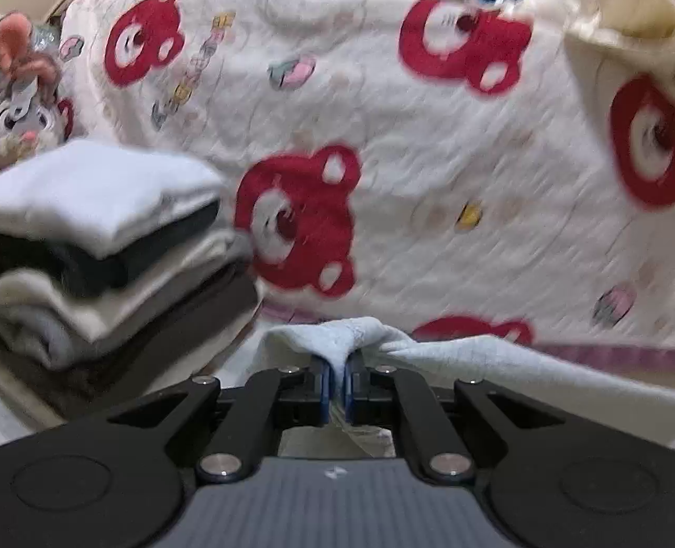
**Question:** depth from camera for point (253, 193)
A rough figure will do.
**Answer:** 0.60 metres

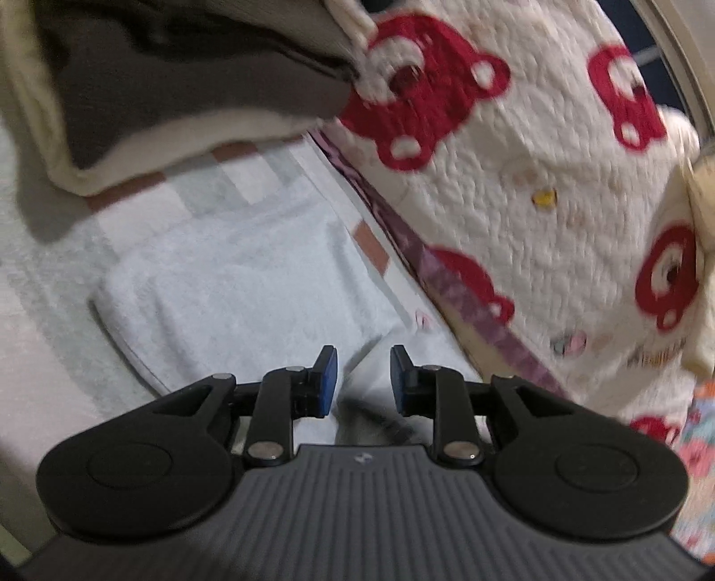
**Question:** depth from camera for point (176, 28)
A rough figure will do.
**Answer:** 0.09 metres

